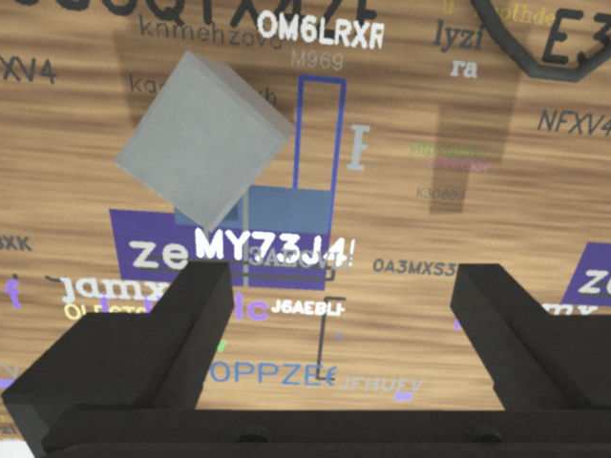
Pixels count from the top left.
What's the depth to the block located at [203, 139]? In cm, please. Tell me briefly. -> About 7.5 cm.
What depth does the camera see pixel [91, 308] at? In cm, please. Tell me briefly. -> It's 14.0 cm away.
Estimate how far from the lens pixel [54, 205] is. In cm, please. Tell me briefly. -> Looks like 12.3 cm.
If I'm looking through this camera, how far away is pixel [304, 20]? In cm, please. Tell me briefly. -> I'd estimate 9.8 cm.
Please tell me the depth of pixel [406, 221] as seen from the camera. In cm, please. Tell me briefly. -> It's about 12.2 cm away.
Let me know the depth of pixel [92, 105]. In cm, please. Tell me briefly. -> The depth is 10.9 cm.
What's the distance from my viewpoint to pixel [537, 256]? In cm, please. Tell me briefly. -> It's roughly 12.7 cm from the lens.
